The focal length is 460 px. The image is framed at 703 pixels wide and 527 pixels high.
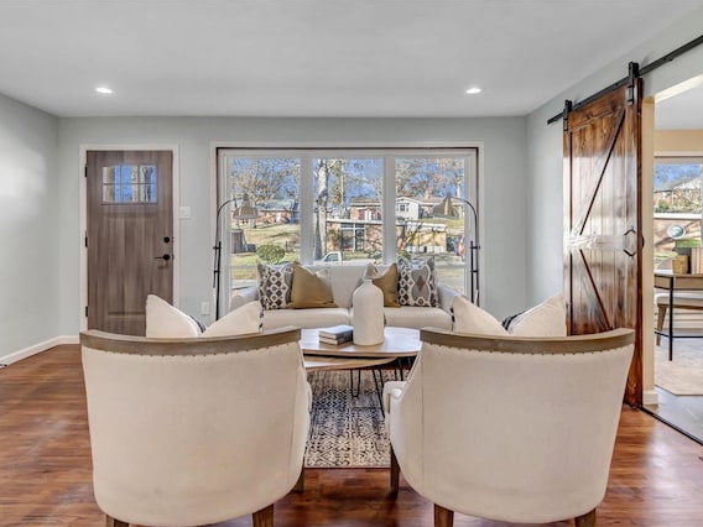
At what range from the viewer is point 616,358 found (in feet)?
4.35

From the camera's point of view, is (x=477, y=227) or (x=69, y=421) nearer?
(x=69, y=421)

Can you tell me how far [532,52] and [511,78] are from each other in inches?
20.3

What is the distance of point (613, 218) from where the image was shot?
3249mm

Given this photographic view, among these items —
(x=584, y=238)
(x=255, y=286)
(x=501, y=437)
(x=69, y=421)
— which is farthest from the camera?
(x=255, y=286)

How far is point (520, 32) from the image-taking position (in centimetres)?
284

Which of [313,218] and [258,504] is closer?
[258,504]

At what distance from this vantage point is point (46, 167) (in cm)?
449

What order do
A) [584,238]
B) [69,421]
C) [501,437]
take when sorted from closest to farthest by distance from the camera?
[501,437]
[69,421]
[584,238]

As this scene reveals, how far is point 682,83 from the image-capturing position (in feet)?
8.78

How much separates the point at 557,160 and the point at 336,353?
3.02m

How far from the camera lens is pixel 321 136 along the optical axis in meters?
4.77

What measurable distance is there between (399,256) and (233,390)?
148 inches

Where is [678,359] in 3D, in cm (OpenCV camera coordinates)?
(297, 87, 425)

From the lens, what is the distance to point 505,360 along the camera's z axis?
4.21 ft

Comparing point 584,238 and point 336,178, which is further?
point 336,178

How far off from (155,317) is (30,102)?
370 centimetres

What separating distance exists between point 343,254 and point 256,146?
1454mm

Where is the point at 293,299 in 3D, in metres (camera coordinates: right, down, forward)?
(-0.53, 0.33, 4.15)

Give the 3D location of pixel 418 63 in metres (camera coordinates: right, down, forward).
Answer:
(0.49, -1.45, 3.32)

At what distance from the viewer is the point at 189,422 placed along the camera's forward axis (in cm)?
128

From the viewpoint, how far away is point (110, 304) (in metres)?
4.70

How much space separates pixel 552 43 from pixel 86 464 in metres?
3.68
